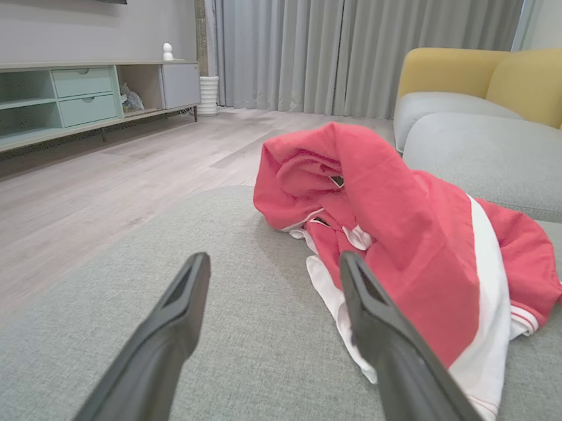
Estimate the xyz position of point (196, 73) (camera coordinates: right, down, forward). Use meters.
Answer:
(-0.695, -1.127, 2.746)

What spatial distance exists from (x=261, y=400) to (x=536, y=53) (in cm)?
237.1

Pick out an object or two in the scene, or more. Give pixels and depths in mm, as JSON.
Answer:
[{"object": "garment", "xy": [412, 242], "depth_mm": 202}]

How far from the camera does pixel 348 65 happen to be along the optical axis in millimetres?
3355

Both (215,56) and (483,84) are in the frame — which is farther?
(215,56)

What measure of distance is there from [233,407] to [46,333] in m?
0.157

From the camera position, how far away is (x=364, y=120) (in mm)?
3253

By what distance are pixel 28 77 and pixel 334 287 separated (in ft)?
6.639

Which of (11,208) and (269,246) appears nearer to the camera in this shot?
(269,246)

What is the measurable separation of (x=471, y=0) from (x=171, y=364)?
377.8cm

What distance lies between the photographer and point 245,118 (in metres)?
3.132

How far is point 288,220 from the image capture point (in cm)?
31.6

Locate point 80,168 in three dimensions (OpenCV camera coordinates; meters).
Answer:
(-1.025, -0.213, 1.649)

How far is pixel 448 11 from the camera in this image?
2.990 m

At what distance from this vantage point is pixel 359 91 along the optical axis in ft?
11.215

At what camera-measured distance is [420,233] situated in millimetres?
200

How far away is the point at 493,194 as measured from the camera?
23.68 inches
